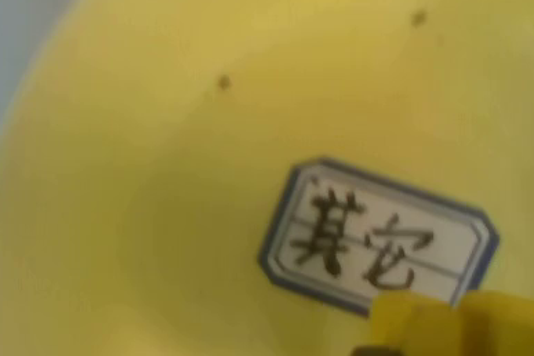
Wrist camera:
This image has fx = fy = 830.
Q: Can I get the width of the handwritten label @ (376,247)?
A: Just about 2.4 cm.
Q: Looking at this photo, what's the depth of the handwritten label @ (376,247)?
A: 14.8 cm or so.
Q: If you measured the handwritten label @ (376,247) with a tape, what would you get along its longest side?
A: Around 3.8 cm, longest side.
